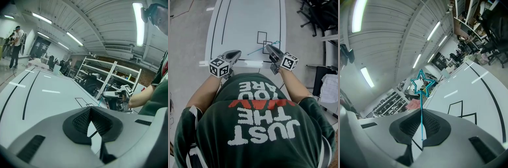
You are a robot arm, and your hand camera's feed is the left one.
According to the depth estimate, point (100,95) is 6.5ft from the camera.
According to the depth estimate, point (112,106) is 0.7ft from the camera.
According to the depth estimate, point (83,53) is 14.1ft from the camera.
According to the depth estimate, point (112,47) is 5.8ft from the camera.
